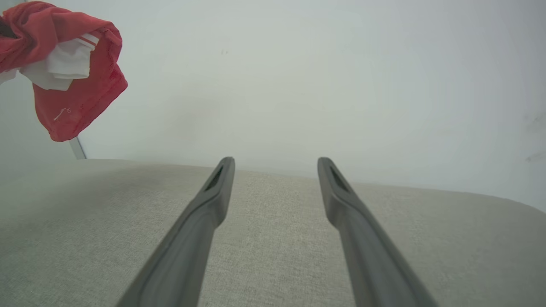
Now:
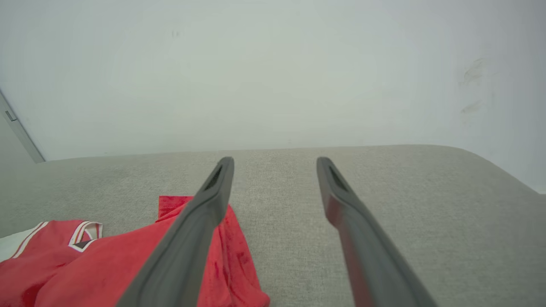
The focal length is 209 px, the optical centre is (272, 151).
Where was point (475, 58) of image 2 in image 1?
out of view
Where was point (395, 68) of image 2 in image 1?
[454, 106]
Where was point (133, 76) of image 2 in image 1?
[180, 87]
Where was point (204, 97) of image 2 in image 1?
[245, 115]
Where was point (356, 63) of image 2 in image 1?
[411, 96]
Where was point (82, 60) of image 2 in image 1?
[135, 67]
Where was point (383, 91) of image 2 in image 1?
[438, 128]
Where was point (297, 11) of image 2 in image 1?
[353, 39]
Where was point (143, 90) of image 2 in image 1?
[188, 101]
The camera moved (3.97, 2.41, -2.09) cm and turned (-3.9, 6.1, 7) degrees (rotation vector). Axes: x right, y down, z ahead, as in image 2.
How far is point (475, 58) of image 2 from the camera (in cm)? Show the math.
Match in image 1: out of view, so can't triangulate
Depth by eye ~ 47.8 cm
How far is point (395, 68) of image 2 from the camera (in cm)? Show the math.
Match in image 1: (454, 106)
Lens distortion: too large to triangulate
Depth by eye ~ 50.8 cm
